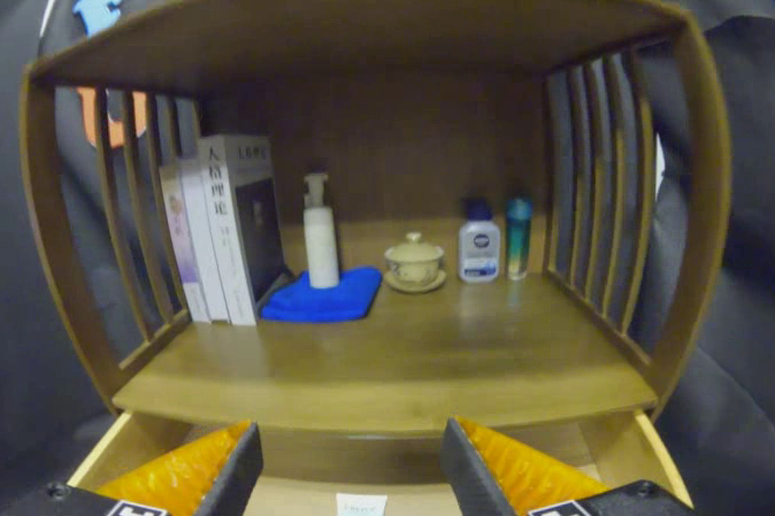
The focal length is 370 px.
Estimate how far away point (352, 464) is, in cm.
34.4
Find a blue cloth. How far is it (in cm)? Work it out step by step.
Position in the image: (325, 298)
Edges: (265, 302), (376, 291)
Apparent size = √((376 − 265)² + (302 − 291)²) = 112 px
Physical size ≈ 14.8 cm
Distance from the camera = focal length × physical size ÷ apparent size = 370 × 14.8 ÷ 112 = 48.9 cm
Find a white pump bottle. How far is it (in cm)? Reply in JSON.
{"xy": [319, 236], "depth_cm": 51.6}
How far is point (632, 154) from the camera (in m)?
0.273
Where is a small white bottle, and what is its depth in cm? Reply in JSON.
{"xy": [477, 247], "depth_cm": 51.2}
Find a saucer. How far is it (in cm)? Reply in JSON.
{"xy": [421, 289], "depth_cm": 50.6}
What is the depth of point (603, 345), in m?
0.330
